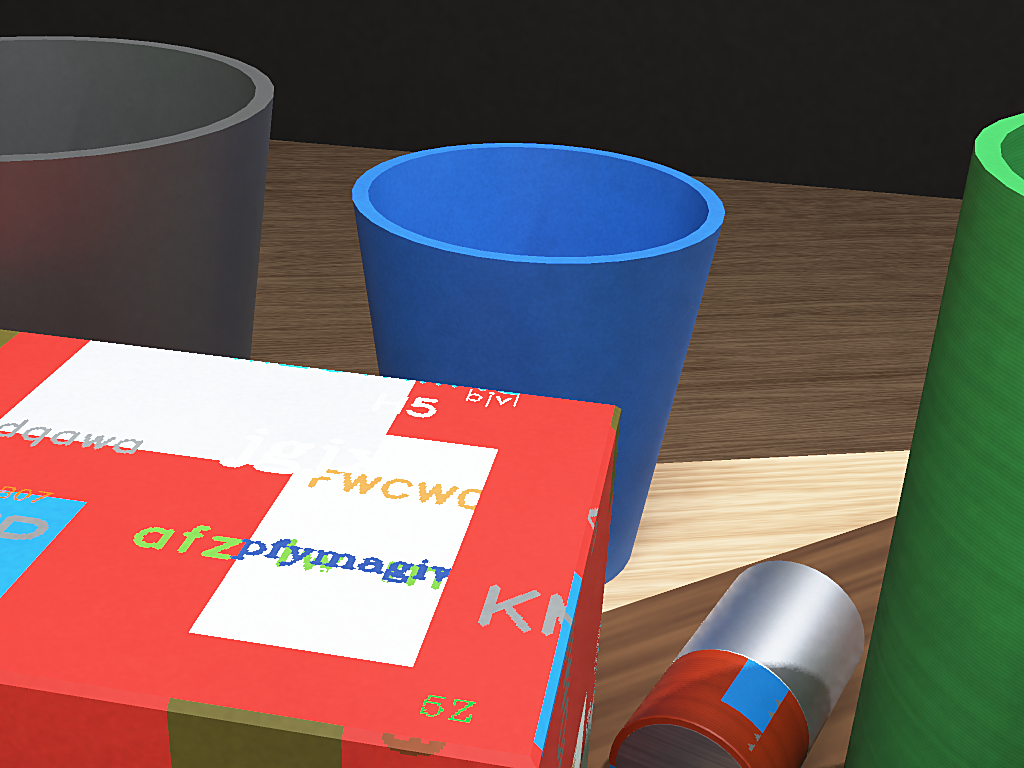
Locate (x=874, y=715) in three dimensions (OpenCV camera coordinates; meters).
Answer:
(0.051, 0.046, 0.183)

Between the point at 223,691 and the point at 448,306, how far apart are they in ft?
0.40

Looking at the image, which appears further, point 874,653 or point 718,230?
point 718,230

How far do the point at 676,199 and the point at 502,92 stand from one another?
9.490ft

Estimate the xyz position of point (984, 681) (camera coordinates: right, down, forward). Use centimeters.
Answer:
(5.7, 3.6, 15.8)

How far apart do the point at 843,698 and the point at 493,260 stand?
4.05 inches

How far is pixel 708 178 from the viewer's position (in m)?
3.10

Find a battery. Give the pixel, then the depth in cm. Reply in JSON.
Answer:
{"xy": [750, 677], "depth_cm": 20.4}

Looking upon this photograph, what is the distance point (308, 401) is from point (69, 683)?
56mm

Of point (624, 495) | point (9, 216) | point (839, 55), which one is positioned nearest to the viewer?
point (9, 216)

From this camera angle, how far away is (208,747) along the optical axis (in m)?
0.11

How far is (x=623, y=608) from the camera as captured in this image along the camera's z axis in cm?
26.2

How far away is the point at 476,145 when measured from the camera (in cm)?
27.8

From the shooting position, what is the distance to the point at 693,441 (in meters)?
1.93

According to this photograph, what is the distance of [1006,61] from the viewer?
114.17 inches

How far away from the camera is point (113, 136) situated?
25.0 cm

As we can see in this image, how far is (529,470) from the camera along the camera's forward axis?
150 mm

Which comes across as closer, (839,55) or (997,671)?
(997,671)
